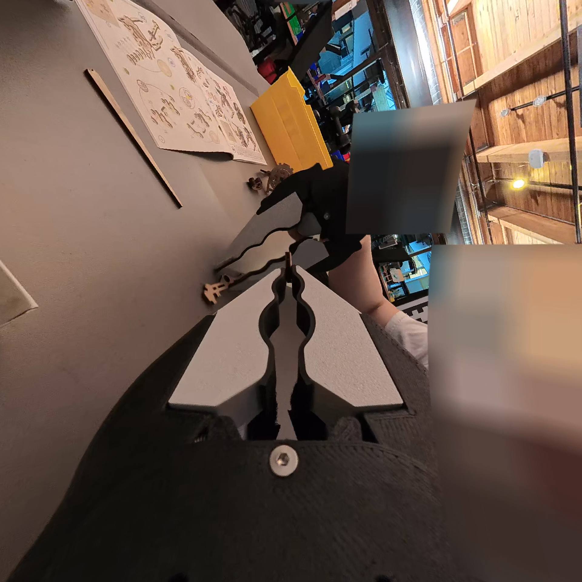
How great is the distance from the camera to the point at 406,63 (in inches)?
192.98

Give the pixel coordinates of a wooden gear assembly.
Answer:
(279, 176)

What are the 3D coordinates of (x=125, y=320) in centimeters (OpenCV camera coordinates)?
(-9.7, 1.7, 14.4)

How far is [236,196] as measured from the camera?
32.3 centimetres

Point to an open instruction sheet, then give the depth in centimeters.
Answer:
[176,88], 25.8 centimeters

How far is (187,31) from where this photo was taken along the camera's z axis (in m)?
0.353

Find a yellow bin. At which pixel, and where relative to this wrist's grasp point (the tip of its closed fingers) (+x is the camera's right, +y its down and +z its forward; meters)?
(289, 126), offset (-0.002, -0.327, 0.353)

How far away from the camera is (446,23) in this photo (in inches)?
158.87

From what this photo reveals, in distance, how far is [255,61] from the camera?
3386 millimetres

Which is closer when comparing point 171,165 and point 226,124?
point 171,165

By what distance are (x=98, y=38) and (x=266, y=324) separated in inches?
10.86

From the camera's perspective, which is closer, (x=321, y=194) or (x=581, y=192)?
(x=321, y=194)

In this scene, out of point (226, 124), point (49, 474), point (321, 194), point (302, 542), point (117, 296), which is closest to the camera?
point (302, 542)

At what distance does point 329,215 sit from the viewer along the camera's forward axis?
22.5 centimetres

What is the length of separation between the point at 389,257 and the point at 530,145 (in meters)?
3.484

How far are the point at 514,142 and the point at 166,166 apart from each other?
19.930 ft

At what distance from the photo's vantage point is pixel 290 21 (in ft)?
10.599

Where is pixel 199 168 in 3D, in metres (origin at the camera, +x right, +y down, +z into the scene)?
(-0.100, -0.133, 0.265)

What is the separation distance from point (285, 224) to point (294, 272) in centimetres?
11.1

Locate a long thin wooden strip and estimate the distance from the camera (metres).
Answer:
[132,135], 0.193 metres

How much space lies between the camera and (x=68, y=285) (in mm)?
124
